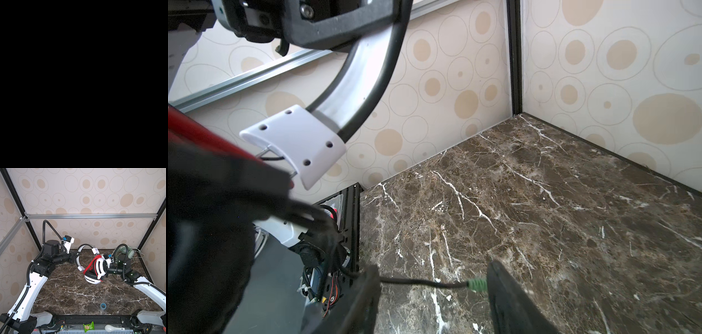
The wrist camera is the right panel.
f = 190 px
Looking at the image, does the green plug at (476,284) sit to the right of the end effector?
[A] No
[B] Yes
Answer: B
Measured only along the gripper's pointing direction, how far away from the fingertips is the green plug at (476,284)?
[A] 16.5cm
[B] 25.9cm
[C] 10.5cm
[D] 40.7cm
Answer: A
